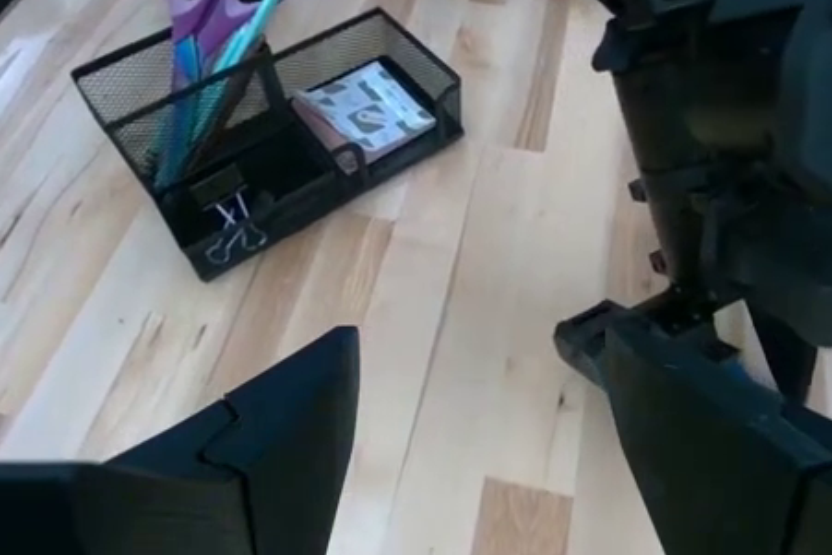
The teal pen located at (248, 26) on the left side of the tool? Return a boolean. true
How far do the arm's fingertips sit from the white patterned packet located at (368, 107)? Roughly 349 millimetres.
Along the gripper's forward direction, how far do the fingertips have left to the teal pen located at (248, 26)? That'd be 262 millimetres.
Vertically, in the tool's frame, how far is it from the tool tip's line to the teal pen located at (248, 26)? Target offset 60 millimetres up.
